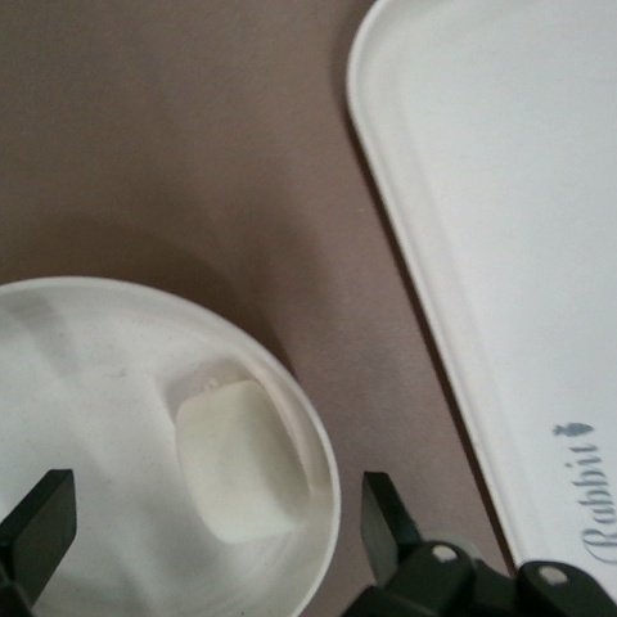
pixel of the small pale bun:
(239, 458)
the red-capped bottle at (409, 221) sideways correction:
Red-capped bottle not found.
